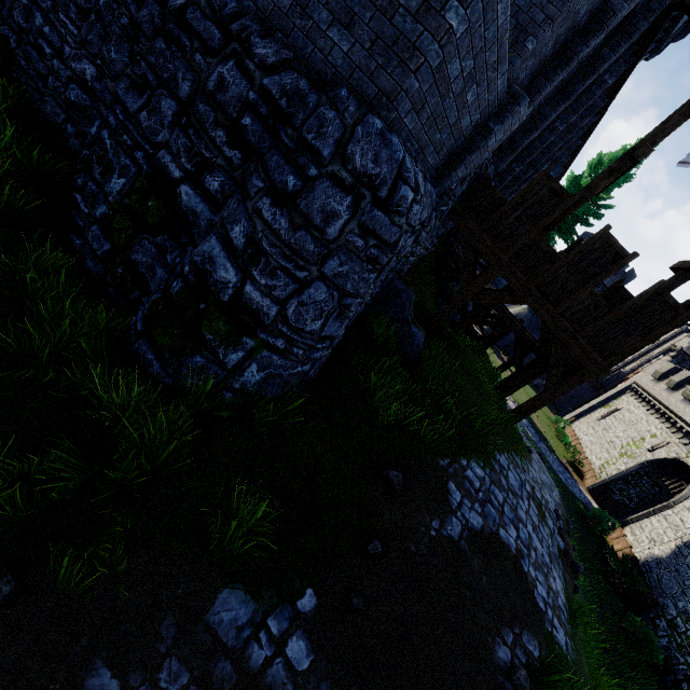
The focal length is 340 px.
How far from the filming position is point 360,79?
4.33 metres

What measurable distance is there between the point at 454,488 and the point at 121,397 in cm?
544

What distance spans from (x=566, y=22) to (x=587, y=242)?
15.8 feet

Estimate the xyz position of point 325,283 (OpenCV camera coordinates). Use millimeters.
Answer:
(-263, -816, 4543)

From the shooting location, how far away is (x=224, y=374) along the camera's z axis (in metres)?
4.66

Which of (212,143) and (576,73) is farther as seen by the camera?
(576,73)

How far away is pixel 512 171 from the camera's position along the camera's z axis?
14.4 m

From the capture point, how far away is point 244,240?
14.3 ft

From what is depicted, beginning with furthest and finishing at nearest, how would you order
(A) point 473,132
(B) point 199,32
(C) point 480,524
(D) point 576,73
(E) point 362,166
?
(D) point 576,73
(A) point 473,132
(C) point 480,524
(B) point 199,32
(E) point 362,166

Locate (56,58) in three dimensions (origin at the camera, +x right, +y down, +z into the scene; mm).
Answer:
(-4761, -4725, 5695)

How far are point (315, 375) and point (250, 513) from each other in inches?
105

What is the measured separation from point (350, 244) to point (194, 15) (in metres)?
4.02

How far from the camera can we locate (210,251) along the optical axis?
449cm

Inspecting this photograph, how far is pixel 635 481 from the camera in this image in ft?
85.4

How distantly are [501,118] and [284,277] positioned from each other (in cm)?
564

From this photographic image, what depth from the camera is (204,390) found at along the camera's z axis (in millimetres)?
4566

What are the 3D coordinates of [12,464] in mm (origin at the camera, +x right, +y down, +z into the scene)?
(-3269, 1171, 3391)

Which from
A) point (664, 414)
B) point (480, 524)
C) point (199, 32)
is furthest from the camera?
point (664, 414)

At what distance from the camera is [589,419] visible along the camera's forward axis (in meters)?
36.0

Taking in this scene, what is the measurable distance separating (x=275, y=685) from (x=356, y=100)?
21.5ft

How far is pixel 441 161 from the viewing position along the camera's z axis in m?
6.79

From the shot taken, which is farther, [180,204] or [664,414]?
[664,414]

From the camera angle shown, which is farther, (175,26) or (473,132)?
(473,132)
